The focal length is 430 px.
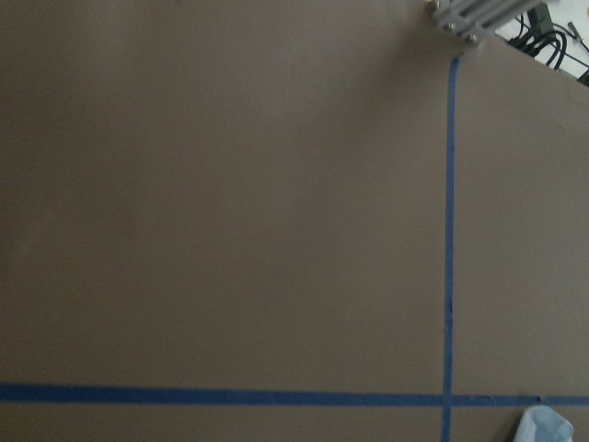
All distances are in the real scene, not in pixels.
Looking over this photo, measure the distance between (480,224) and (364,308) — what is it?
0.540 feet

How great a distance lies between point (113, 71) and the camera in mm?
282

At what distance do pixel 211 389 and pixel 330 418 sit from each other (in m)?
0.095

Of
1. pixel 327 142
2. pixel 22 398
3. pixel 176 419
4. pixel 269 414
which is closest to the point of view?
pixel 22 398

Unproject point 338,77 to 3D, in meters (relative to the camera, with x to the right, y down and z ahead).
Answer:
(0.037, -0.125, 0.369)

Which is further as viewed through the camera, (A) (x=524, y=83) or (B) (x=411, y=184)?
(A) (x=524, y=83)

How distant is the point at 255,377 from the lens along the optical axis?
0.958ft

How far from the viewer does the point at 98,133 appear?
0.271m

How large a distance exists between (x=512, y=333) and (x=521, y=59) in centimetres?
31.8

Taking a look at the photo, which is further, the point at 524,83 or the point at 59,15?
the point at 524,83

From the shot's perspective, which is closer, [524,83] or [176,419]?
[176,419]

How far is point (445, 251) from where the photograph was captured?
0.394 meters

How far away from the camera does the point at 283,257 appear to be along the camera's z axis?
1.040 ft

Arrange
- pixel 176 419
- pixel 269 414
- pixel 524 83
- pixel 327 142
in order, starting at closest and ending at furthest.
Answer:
pixel 176 419 < pixel 269 414 < pixel 327 142 < pixel 524 83

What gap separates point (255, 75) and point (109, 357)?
0.223 meters

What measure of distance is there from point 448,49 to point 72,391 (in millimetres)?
445

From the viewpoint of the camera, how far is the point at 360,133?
37.0 cm

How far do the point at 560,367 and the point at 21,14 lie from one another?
55.7 centimetres

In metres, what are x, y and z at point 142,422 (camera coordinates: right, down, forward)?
(-0.091, 0.119, 0.255)

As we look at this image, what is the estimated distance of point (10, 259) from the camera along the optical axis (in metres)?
0.238

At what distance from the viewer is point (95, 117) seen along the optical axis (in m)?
0.272

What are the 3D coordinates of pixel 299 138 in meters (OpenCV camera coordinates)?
(0.004, -0.068, 0.341)

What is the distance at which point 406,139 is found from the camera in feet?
1.292
